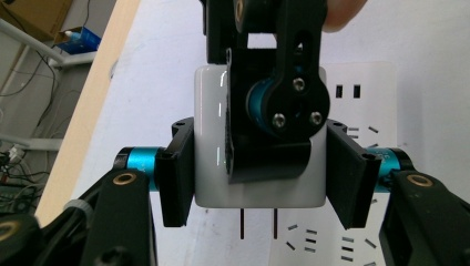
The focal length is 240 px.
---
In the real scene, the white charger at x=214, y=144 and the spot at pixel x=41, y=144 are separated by 1.67 meters, point to point.
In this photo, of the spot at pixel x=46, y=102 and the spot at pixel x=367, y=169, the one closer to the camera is the spot at pixel x=367, y=169.
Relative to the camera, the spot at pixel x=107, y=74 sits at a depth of 0.40 meters.
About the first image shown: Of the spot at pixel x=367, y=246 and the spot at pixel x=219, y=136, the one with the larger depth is the spot at pixel x=367, y=246.
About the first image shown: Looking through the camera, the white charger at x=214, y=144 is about 0.08 meters away.
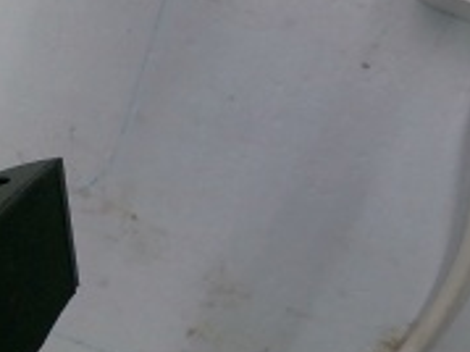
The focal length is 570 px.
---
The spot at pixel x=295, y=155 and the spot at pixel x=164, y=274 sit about 0.07 meters from each other.
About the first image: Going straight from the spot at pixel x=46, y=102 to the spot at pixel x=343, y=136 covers 1.94 meters.
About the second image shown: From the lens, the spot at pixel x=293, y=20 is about 0.20 meters away.
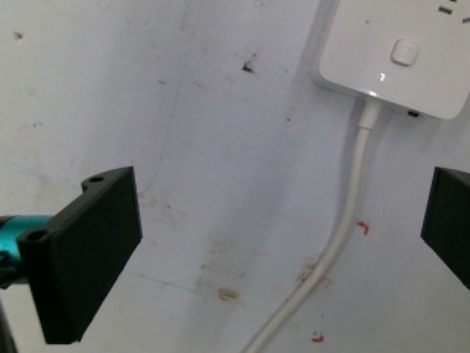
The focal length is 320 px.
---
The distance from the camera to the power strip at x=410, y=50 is 0.17 meters.
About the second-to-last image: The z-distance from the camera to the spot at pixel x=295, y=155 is 0.21 meters.
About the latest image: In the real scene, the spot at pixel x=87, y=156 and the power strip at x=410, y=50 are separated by 0.22 meters, point to point.
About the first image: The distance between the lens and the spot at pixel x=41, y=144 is 1.35 meters.
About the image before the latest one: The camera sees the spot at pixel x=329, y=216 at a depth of 0.21 meters.
